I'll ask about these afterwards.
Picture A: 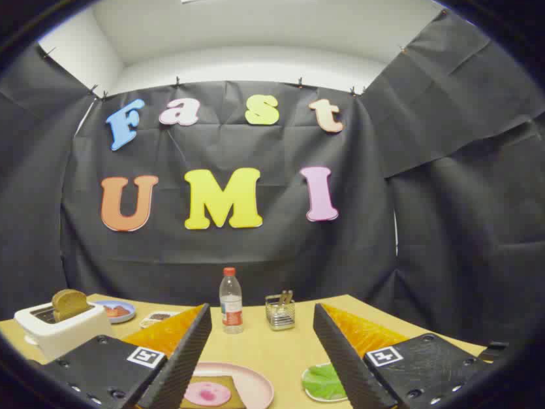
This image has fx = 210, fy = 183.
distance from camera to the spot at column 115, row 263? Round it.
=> 30 in
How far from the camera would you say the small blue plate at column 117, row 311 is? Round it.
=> 19 in
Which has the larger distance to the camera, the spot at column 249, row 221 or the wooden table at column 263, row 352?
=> the spot at column 249, row 221
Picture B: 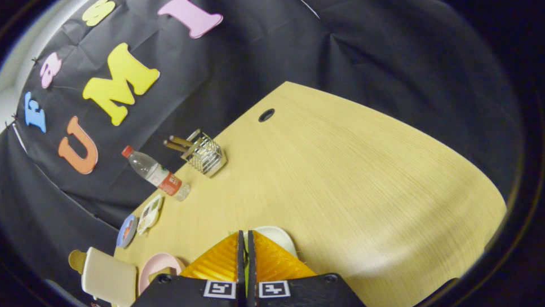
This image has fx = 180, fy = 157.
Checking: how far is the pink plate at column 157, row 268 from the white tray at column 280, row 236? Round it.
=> 13 in
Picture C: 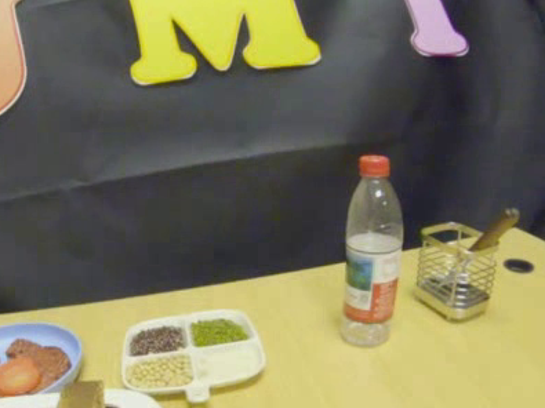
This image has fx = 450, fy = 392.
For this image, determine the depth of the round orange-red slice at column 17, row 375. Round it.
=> 15 in
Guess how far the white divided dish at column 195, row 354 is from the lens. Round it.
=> 18 in
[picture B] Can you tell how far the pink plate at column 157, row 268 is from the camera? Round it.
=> 10 in
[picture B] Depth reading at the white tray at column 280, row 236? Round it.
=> 8 in
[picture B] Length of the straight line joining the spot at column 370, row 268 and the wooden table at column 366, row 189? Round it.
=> 4 in
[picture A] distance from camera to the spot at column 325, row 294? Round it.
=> 38 in
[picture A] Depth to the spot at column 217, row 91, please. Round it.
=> 43 in
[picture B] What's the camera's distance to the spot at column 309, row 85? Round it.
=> 32 in
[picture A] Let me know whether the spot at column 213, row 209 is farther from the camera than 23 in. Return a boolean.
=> true
